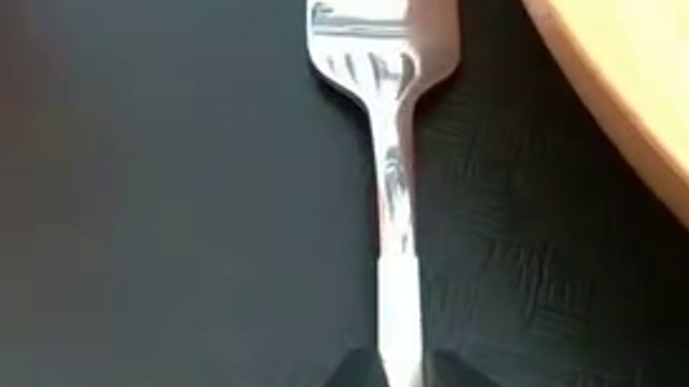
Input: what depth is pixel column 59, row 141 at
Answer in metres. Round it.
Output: ~0.13 metres
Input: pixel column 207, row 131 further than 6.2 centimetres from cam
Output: yes
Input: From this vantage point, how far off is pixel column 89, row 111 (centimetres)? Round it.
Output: ~14 centimetres
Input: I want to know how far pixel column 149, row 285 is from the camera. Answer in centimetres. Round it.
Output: ~12 centimetres
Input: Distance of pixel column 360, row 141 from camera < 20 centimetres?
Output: yes
